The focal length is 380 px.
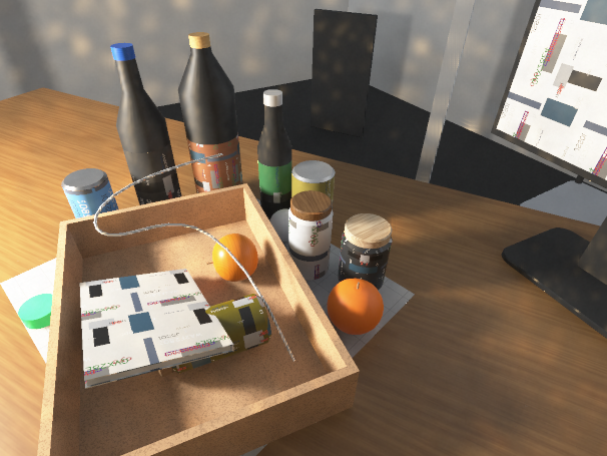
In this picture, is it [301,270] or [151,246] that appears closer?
[301,270]

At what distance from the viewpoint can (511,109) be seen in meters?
0.650

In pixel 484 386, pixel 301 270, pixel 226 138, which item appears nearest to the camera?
pixel 484 386

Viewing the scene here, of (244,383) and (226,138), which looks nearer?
(244,383)

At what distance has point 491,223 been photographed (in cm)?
73.2

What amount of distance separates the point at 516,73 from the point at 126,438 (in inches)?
29.42

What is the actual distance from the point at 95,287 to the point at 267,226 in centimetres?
24.8

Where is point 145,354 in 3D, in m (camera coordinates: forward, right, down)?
(0.385, -0.158, 0.127)

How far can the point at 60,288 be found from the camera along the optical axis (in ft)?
1.590

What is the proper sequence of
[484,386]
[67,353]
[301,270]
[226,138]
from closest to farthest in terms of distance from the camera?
[67,353], [484,386], [301,270], [226,138]

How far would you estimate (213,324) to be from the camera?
0.445 meters

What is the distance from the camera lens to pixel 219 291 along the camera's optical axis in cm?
58.2

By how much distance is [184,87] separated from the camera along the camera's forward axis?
1.924 feet

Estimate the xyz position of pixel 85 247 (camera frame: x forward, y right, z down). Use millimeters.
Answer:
(622, -354, 31)

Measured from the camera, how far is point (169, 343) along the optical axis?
40.5 cm

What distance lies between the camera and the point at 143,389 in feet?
1.499

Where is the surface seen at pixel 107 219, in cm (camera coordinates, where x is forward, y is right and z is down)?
(61.0, -31.2, -1.3)

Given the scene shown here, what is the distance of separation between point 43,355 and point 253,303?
0.928ft

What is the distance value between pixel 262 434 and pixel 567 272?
0.534m

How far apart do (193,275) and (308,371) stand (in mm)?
243

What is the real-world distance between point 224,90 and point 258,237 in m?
0.240

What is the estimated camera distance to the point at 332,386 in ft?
1.304
